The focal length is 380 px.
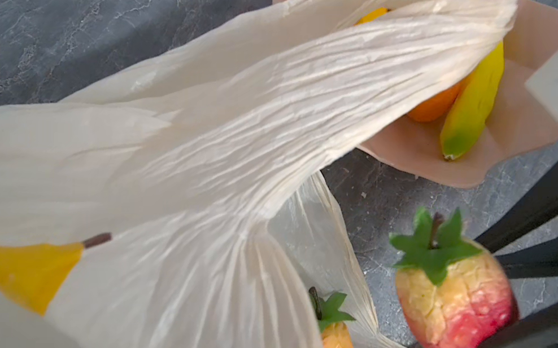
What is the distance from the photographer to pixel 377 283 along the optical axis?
30.4 cm

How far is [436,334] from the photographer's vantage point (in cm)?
17.4

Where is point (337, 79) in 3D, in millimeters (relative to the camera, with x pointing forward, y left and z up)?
(119, -18, 28)

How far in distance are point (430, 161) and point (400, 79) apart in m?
0.197

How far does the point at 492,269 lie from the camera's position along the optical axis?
17.5 centimetres

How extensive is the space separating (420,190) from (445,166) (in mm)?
37

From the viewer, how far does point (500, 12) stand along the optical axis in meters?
0.139

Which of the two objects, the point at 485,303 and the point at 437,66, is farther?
the point at 485,303

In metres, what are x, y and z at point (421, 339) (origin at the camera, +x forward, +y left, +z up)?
(0.184, -0.068, -0.074)

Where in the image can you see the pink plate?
(537, 39)

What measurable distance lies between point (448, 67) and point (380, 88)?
0.029m

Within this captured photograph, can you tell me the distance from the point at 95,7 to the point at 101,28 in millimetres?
20

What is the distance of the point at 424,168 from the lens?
0.950ft

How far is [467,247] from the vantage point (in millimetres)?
181

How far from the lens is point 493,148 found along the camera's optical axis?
0.314m

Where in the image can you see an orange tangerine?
[432,103]

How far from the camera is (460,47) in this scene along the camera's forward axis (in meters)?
0.133
